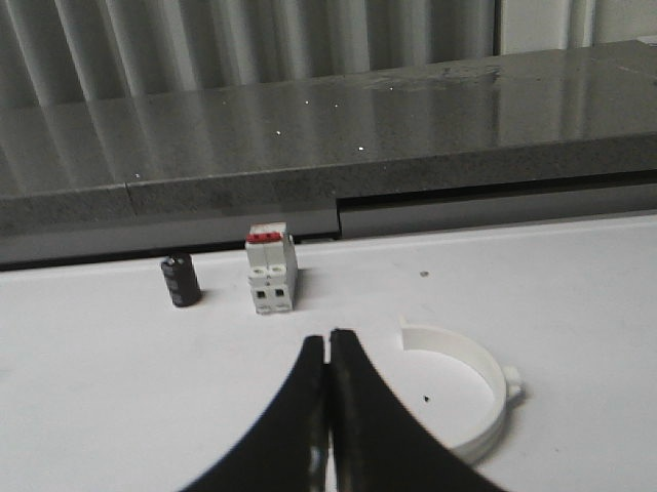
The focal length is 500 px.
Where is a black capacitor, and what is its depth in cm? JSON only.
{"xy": [179, 272], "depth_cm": 48.9}
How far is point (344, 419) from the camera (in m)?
0.082
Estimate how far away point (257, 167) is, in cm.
55.9
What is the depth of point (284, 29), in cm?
107.8
